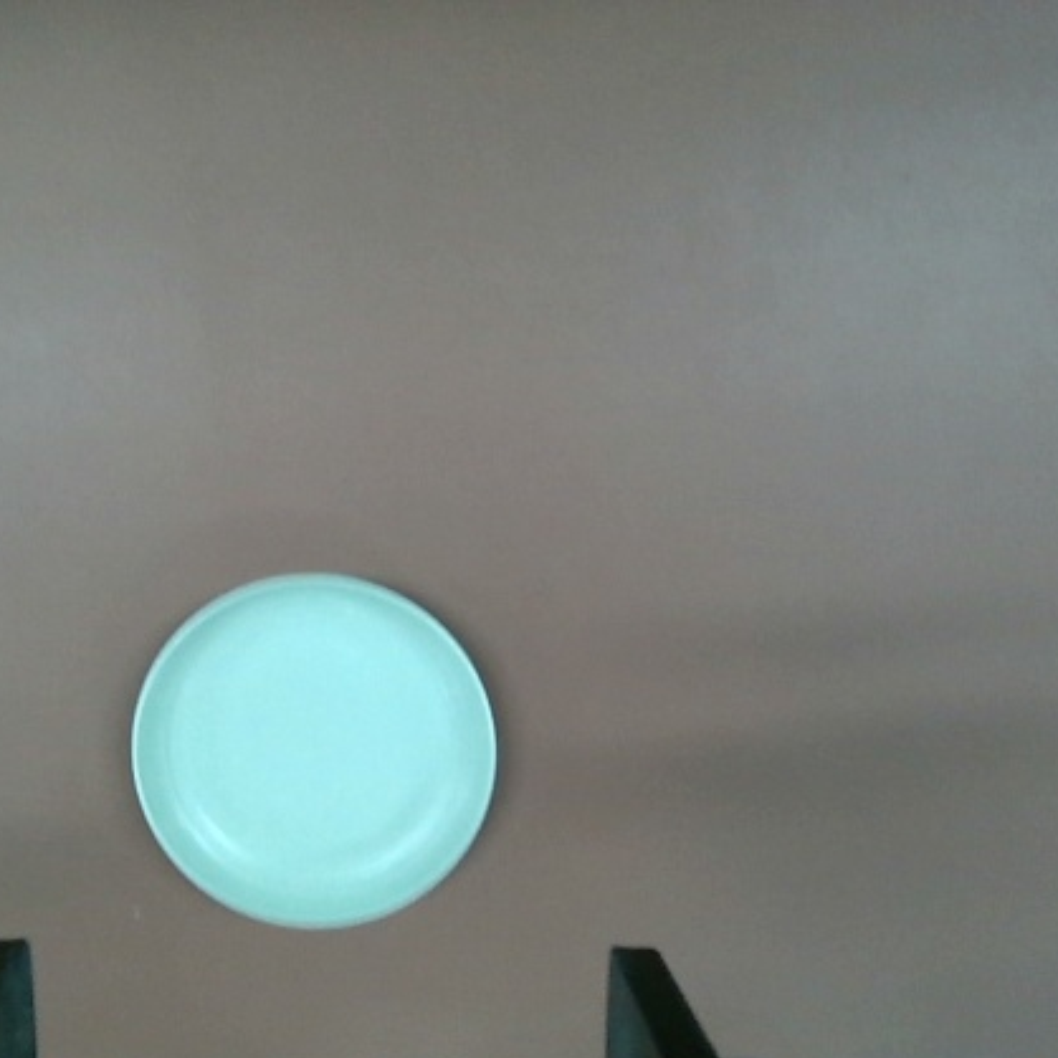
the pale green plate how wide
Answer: About 198 mm across.
